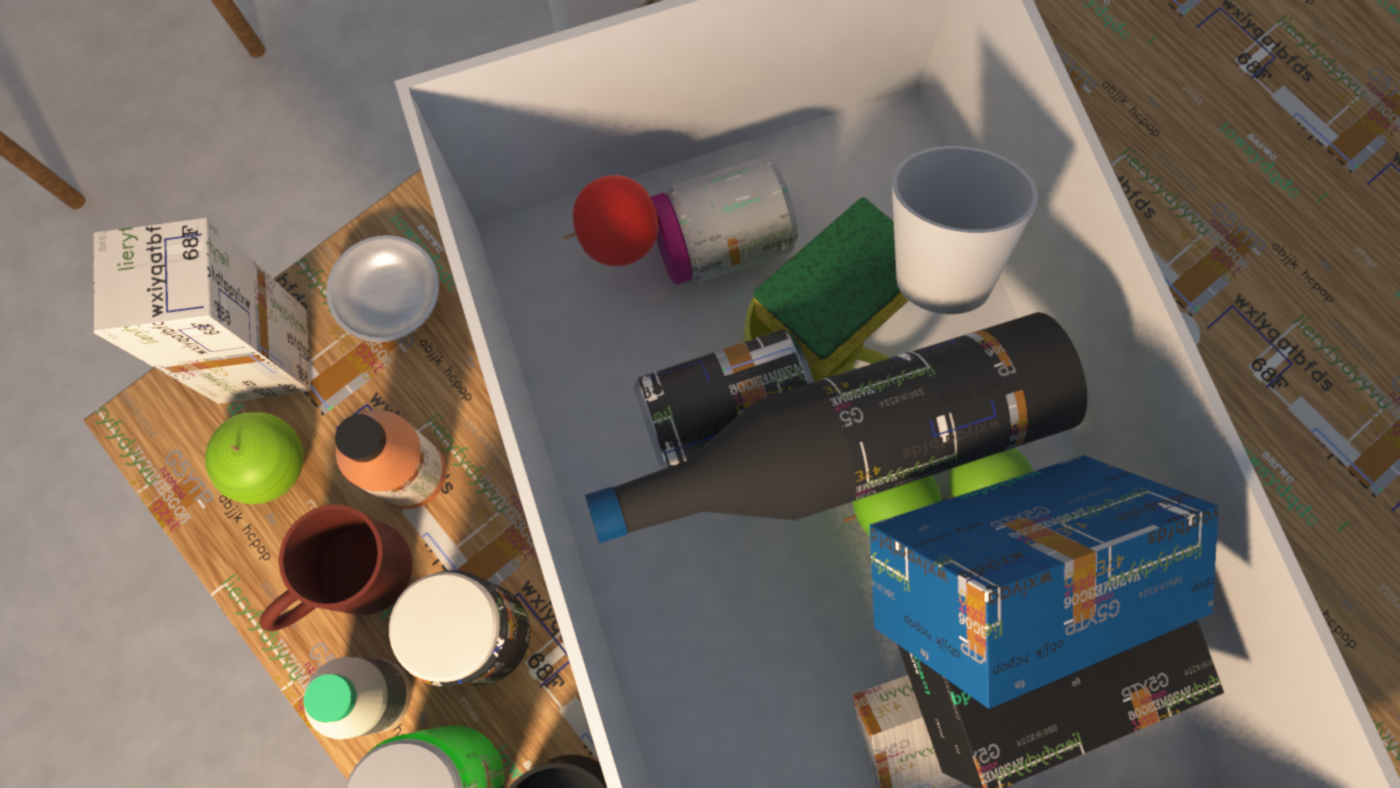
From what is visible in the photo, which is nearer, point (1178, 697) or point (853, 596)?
point (1178, 697)

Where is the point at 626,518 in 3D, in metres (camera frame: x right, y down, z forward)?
(-0.042, 0.072, 0.640)

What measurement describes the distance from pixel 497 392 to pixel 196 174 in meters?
1.40

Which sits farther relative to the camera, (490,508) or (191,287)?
(490,508)

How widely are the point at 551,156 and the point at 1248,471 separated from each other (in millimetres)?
521

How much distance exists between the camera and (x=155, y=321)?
0.69 meters

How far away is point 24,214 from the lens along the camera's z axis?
178.2 cm

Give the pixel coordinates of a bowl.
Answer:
(383, 288)

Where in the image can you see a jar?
(725,221)

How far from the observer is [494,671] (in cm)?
74.2

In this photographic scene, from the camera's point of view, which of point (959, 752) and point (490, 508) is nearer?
point (959, 752)

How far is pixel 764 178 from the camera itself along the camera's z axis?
0.83 meters

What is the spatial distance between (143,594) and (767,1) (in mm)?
1365

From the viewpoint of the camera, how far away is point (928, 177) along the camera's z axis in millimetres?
710

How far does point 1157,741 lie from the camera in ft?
2.63

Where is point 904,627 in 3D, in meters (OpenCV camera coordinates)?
(0.113, 0.129, 0.614)

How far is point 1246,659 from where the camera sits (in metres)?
0.70

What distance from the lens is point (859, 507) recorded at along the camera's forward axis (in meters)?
0.80

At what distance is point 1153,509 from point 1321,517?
1.071ft
